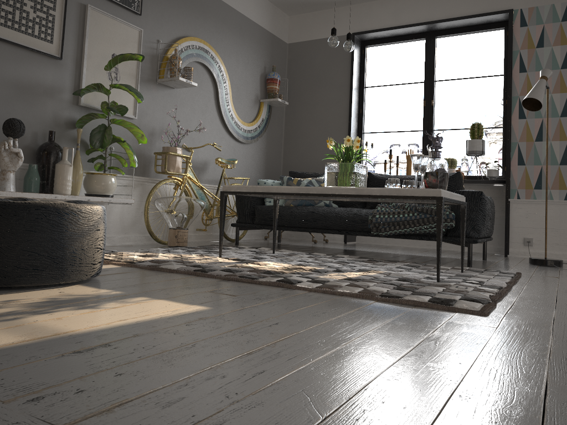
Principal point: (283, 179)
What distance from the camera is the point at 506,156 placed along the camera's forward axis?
202 inches

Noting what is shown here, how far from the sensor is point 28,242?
186cm

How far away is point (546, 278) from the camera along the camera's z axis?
319 cm

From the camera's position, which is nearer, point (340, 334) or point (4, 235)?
point (340, 334)

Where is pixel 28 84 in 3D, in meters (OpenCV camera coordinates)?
(-1.79, -0.66, 3.44)

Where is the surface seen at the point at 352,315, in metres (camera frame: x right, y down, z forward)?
(0.24, 0.47, 1.70)

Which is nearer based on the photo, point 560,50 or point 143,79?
point 143,79

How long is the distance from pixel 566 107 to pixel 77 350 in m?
5.15

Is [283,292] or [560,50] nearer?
[283,292]

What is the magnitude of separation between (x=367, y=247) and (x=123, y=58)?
3.18 meters

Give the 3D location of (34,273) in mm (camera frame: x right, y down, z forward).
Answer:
(-952, 360, 1874)

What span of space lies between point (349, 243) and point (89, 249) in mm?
4251

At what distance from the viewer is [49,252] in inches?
75.0

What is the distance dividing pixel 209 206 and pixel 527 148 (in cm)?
332

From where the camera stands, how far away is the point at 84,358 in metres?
1.09

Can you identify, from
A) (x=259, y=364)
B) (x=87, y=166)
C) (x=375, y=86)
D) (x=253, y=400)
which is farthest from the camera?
(x=375, y=86)

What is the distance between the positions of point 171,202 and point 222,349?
9.50ft

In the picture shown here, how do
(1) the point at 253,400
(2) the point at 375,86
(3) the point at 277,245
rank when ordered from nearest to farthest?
(1) the point at 253,400, (3) the point at 277,245, (2) the point at 375,86

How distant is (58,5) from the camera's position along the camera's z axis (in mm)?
3611

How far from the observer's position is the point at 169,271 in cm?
257

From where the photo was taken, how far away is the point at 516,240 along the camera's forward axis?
5035 millimetres

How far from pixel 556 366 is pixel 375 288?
40.5 inches

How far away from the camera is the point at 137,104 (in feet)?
14.0
